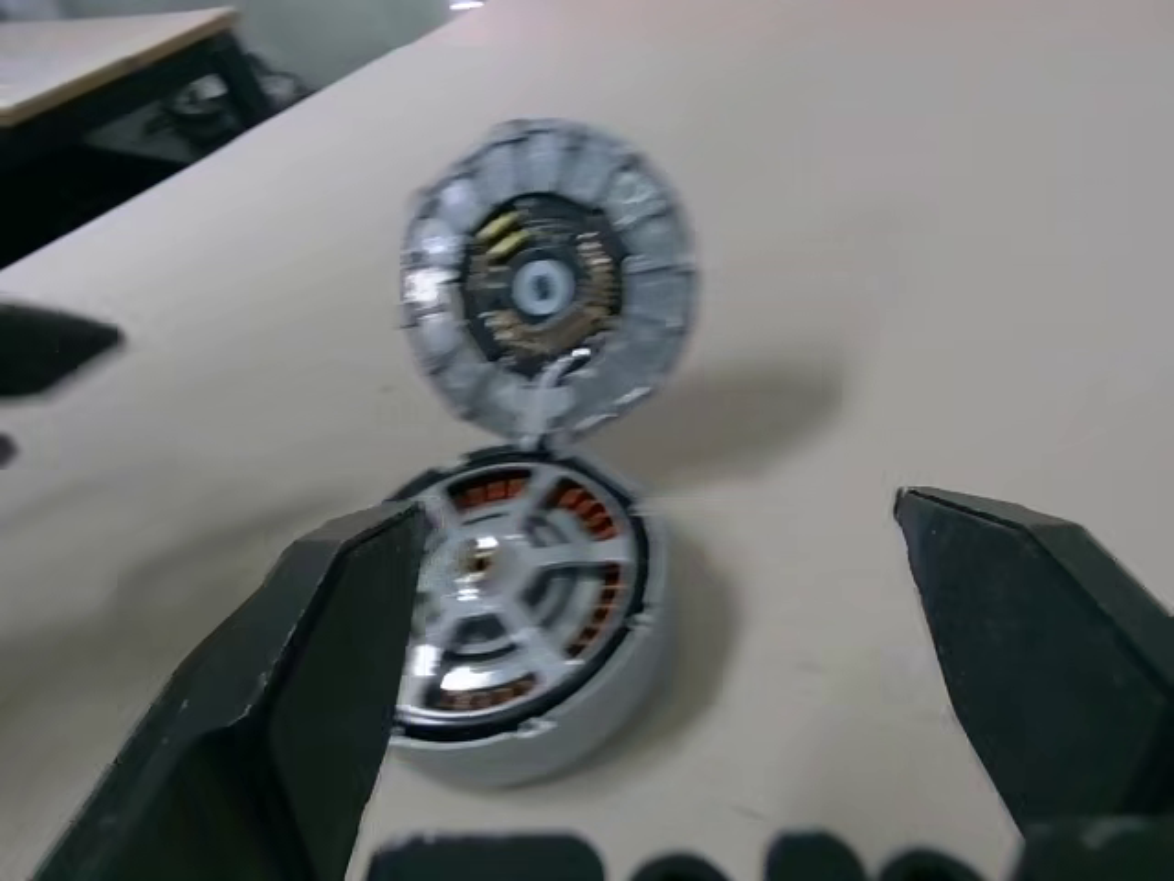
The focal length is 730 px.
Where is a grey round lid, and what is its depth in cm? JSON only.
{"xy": [547, 292], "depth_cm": 21.2}
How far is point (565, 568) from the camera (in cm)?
18.5
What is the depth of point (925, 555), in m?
0.096
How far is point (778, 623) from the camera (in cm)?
19.1
